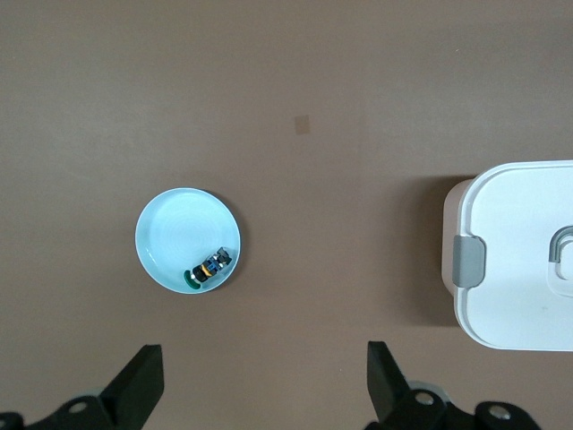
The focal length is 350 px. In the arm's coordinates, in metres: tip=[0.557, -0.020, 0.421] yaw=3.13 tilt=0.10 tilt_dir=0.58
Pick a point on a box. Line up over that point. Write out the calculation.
Box: at (519, 255)
Spot straight below the gripper: (305, 218)
Gap right in the picture ≈ 0.267 m
Gap up in the picture ≈ -0.027 m
Picture right, in the arm's axes = (cos(yaw), sin(yaw)) = (cos(3.13), sin(3.13)) = (-1.000, 0.012)
Picture up, in the arm's axes = (-sin(yaw), cos(yaw)) = (-0.012, -1.000)
Move = gap right · picture right + gap up · picture up = 0.267 · (-1.000, 0.012) + (-0.027) · (-0.012, -1.000) = (-0.267, 0.030) m
Target = tip + move = (0.557, -0.020) + (-0.267, 0.030) = (0.290, 0.010) m
Length of the move = √((-0.267)² + 0.030²) = 0.269 m
Lined up before the move (within 0.02 m)? 0.269 ≥ 0.02, so no
